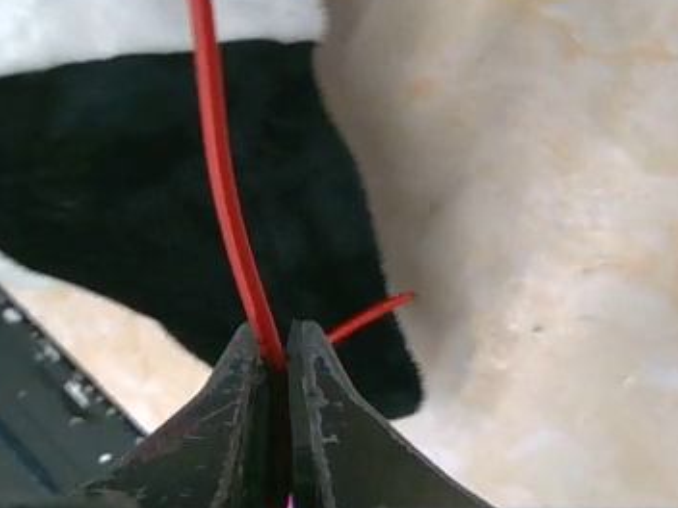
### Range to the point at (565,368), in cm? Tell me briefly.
From where the picture was taken, the point at (565,368) is about 31 centimetres away.

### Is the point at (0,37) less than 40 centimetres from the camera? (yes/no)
yes

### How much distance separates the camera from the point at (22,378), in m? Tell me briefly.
The point at (22,378) has a depth from the camera of 0.44 metres.

